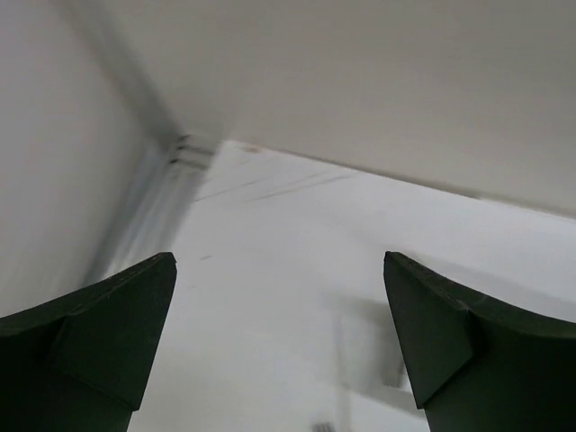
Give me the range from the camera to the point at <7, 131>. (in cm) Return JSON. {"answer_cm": 41.5}
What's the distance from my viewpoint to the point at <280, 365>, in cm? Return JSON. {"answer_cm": 45.9}
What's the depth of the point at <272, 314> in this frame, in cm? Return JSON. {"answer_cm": 48.8}
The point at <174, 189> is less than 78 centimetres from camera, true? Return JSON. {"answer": true}
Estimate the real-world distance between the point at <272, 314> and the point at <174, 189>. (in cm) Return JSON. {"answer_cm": 28.1}
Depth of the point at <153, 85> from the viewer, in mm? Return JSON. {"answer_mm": 544}
